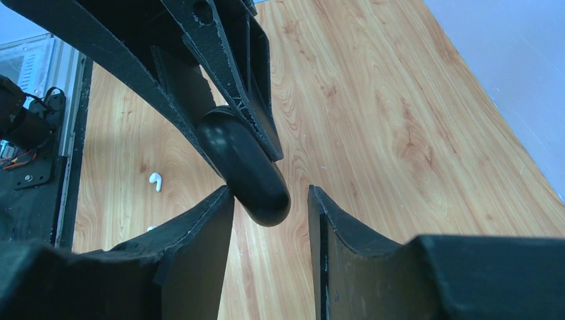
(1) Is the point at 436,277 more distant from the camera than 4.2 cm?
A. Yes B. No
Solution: B.
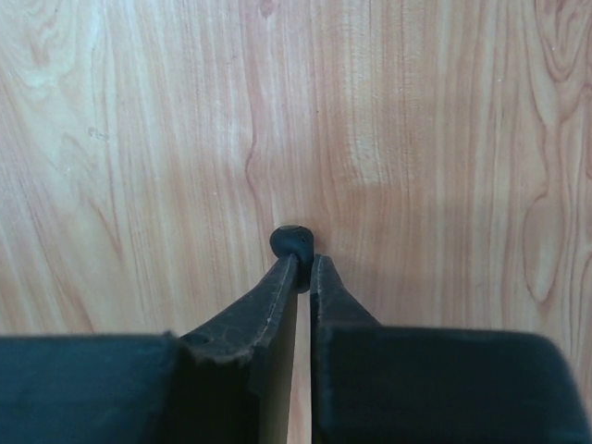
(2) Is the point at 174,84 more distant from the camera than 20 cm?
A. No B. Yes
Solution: A.
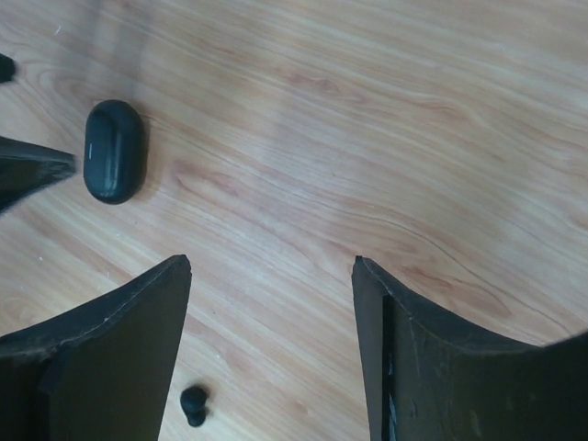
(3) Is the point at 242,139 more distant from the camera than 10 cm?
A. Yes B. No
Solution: A.
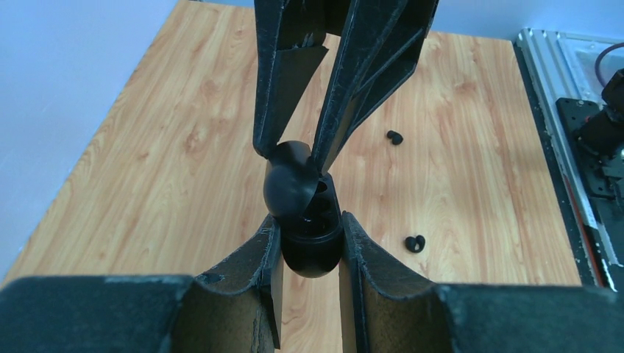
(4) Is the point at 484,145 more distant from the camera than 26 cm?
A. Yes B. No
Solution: A.
